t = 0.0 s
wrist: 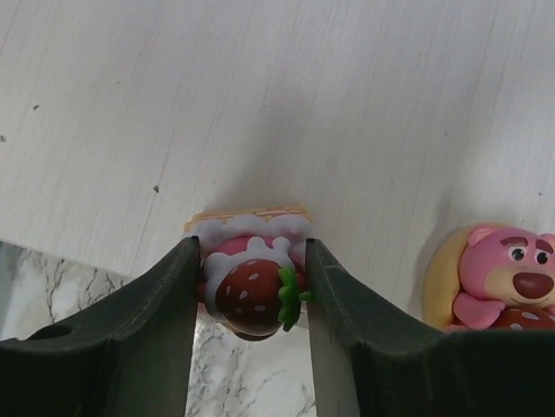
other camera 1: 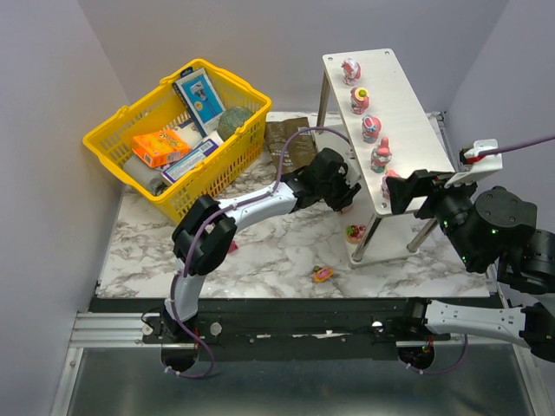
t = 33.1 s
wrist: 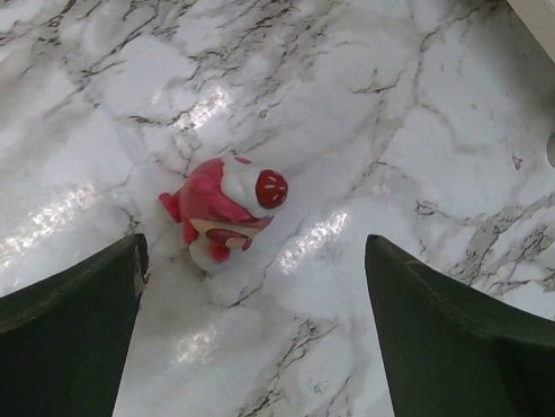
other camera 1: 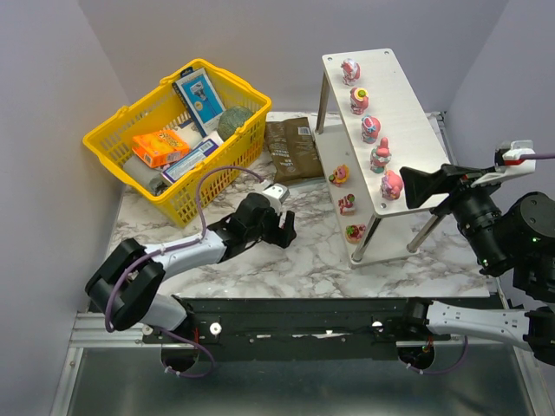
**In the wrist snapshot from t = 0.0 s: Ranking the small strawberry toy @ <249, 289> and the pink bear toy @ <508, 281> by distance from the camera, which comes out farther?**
Between the small strawberry toy @ <249, 289> and the pink bear toy @ <508, 281>, the one lying at greater depth is the pink bear toy.

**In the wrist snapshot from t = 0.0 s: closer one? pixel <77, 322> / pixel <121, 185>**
Between pixel <77, 322> and pixel <121, 185>, the one more in the foreground is pixel <77, 322>.

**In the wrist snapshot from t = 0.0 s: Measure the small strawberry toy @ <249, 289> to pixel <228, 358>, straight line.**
The Euclidean distance from the small strawberry toy @ <249, 289> to pixel <228, 358> measures 13.9 cm.

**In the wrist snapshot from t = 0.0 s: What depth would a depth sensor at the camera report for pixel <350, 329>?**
The distance between the lens and pixel <350, 329> is 7.3 cm.

